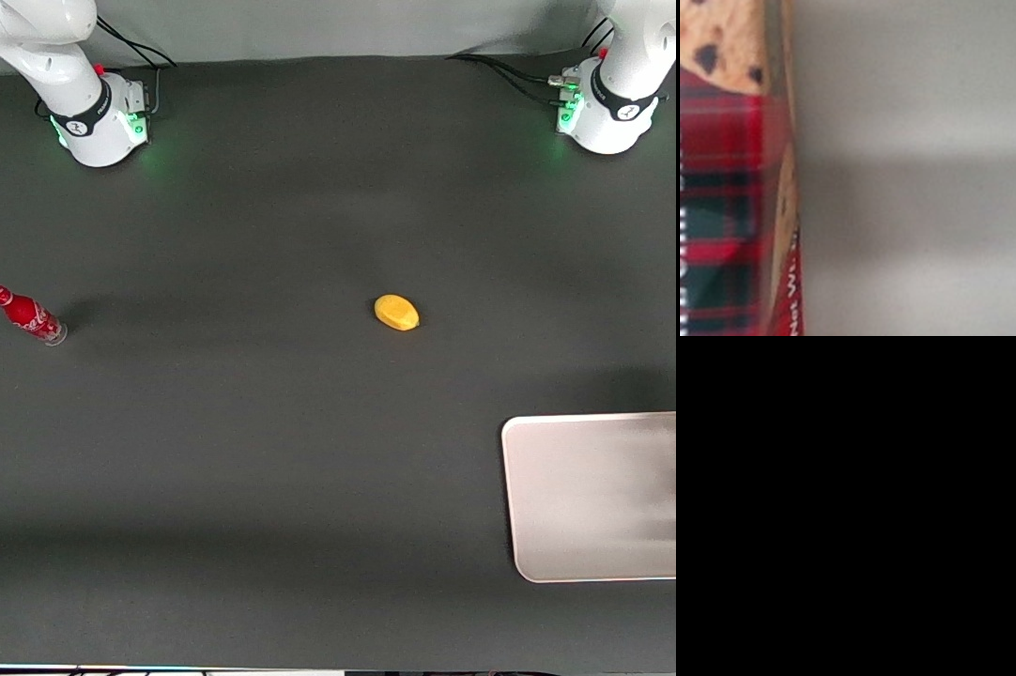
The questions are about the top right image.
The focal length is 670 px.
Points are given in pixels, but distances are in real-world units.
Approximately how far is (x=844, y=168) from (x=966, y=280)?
5.0cm

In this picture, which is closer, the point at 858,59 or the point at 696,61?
the point at 696,61

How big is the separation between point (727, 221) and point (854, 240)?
0.298 ft

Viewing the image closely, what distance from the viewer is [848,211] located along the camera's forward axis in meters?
0.200

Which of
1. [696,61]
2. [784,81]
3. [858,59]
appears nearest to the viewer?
[696,61]

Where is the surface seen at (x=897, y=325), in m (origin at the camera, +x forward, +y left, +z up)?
(0.204, -0.015, -0.048)

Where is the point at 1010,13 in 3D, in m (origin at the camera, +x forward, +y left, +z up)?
(0.199, -0.044, 0.042)

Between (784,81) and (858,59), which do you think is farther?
(858,59)

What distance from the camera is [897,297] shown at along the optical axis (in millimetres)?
203

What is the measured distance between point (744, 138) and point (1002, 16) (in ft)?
0.362

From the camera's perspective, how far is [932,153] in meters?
0.201

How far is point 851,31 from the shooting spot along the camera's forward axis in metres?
0.197

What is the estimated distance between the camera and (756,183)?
115 mm

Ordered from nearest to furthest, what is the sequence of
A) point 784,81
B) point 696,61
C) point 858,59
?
point 696,61 → point 784,81 → point 858,59

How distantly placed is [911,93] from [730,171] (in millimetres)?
96

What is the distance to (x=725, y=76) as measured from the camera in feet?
0.368

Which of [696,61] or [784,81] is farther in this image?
[784,81]

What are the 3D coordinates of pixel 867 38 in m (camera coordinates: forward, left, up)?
(0.197, -0.005, 0.036)

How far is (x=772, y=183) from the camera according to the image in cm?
13.0

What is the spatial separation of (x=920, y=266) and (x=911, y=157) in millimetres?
32

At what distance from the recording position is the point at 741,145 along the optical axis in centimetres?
11.4

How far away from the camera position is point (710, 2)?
112 millimetres

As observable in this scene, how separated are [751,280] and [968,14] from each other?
114 millimetres
